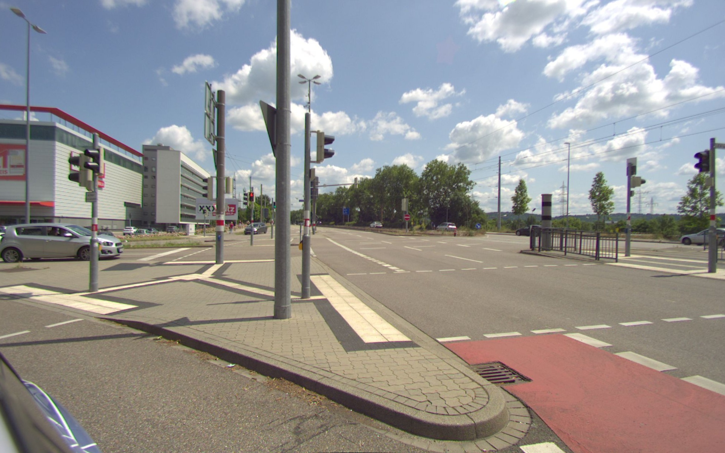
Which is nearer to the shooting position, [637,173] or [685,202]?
[637,173]

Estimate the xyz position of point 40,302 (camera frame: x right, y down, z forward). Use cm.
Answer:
(-638, 152, 759)

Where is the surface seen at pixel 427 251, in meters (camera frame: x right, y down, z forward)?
(3.50, 1.27, 18.72)

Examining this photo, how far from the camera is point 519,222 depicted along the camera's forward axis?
2326 inches

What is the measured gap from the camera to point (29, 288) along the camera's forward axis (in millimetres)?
9385

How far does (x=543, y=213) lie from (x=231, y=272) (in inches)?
526

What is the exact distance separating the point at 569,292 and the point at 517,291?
95 cm

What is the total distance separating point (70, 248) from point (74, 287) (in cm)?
643

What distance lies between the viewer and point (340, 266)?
499 inches

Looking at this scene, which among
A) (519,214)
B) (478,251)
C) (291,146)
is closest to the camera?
(291,146)

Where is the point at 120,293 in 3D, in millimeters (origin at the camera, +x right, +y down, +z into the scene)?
(-5314, 1498, 8460)

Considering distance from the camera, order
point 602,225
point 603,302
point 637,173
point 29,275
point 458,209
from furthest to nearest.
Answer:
point 458,209, point 602,225, point 637,173, point 29,275, point 603,302

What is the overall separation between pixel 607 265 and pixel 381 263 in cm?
722

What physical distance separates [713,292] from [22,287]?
50.7 feet

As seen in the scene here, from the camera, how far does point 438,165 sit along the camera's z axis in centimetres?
7733

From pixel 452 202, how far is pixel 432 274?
64.4 m

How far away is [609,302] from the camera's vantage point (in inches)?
259

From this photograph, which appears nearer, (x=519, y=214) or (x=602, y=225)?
(x=602, y=225)

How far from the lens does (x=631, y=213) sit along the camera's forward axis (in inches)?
563

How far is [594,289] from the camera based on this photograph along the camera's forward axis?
314 inches

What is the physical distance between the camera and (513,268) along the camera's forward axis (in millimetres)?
11412

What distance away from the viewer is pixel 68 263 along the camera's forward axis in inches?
587

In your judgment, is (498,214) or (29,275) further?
(498,214)
